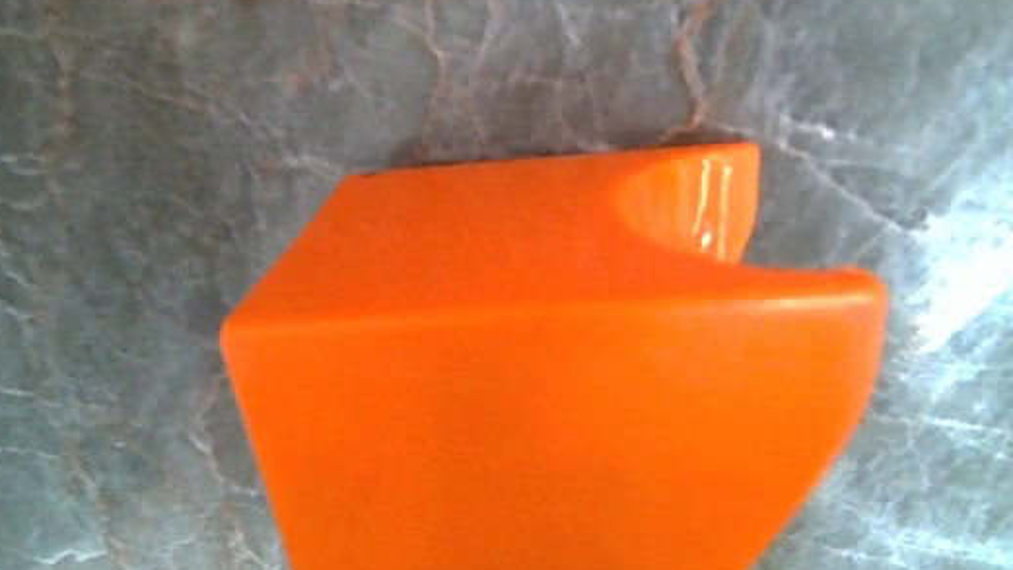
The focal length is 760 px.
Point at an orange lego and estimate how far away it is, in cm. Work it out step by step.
Position in the image: (543, 452)
Opposite edges: (266, 488), (852, 431)
Span in the image = √((852 − 266)² + (488 − 431)²) = 589 px
True span ≈ 3.9 cm
Distance = focal length × true span / span in the image = 760 × 3.9 / 589 = 5.0 cm
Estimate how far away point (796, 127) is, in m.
0.07
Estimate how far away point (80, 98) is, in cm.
8.1
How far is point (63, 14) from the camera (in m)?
0.08
